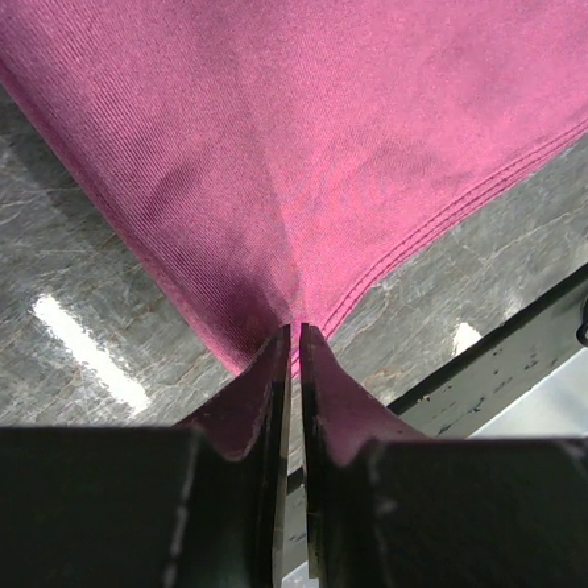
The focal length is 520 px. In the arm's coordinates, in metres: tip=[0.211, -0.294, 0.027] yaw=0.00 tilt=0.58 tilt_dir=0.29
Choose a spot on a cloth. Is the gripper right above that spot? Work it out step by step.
Cloth: pixel (280, 120)
Going straight down, the gripper lands at: (267, 305)
Offset right in the picture ≈ 0.008 m
Offset up in the picture ≈ 0.057 m
Picture right, in the arm's axes = (cos(yaw), sin(yaw)) = (cos(0.00), sin(0.00)) = (1.000, 0.000)
Picture up, in the arm's axes = (-sin(yaw), cos(yaw)) = (0.000, 1.000)
Move = offset right × picture right + offset up × picture up = 0.008 × (1.000, 0.000) + 0.057 × (0.000, 1.000) = (0.008, 0.057) m
Goal = tip + move = (0.211, -0.294) + (0.008, 0.057) = (0.219, -0.237) m
Distance to move = √(0.008² + 0.057²) = 0.058 m
Lined up (within 0.02 m)? 0.058 ≥ 0.02, so no
